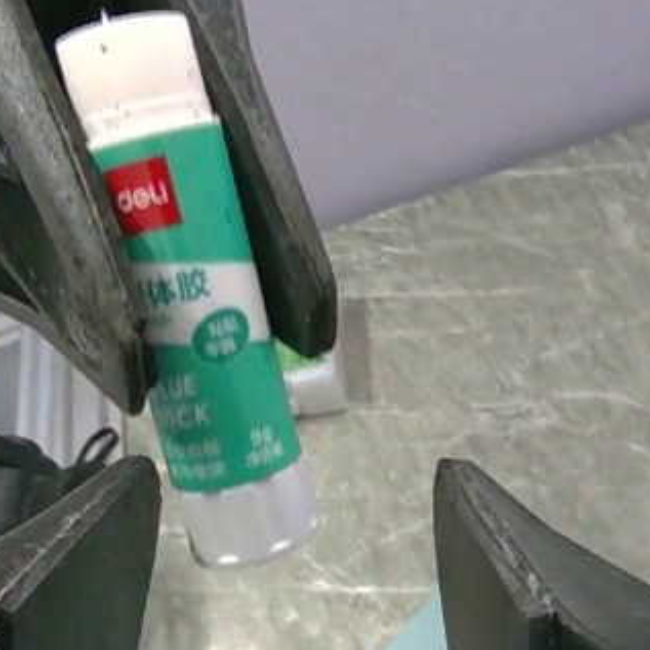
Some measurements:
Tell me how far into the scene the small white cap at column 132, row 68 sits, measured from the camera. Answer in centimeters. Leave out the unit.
11.1

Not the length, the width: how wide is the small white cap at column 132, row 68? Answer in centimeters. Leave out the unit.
1.6

